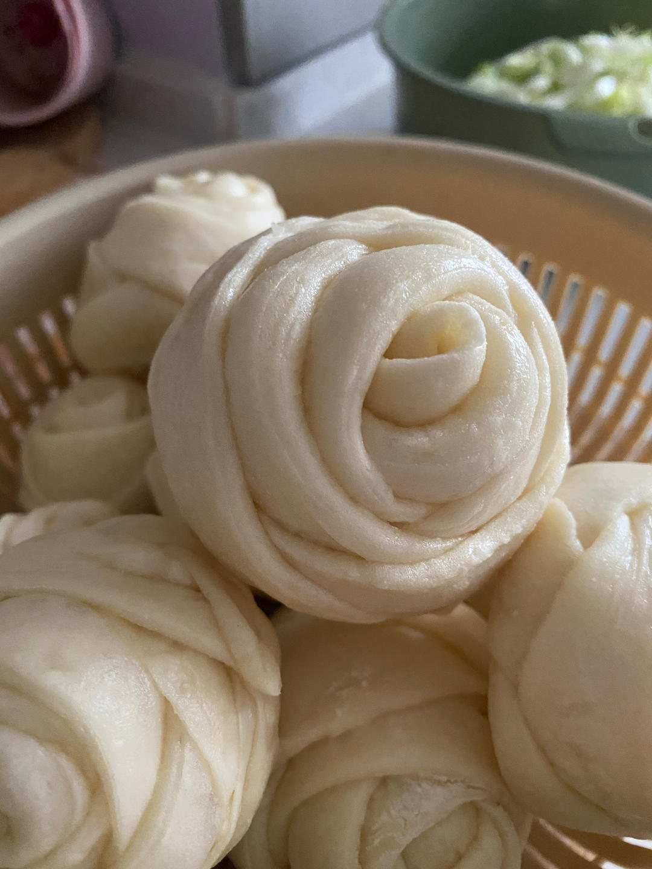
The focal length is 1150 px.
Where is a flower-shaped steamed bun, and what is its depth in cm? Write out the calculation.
Position in the image: (361, 413)
Edges: (156, 426), (563, 399)
Span in the image = sqrt((563 - 156)**2 + (426 - 399)**2) = 408 px
Actual span ~ 7.6 cm
Depth = focal length * actual span / span in the image = 1150 * 7.6 / 408 = 21.4 cm
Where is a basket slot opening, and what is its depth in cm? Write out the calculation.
Position in the image: (33, 355)
Edges: (18, 327), (47, 382)
Span in the image = sqrt((47 - 18)**2 + (382 - 327)**2) = 62 px
Actual span ~ 1.8 cm
Depth = focal length * actual span / span in the image = 1150 * 1.8 / 62 = 33.4 cm
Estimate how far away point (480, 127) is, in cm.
35.0
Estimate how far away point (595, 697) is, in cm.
22.0
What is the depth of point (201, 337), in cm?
21.6
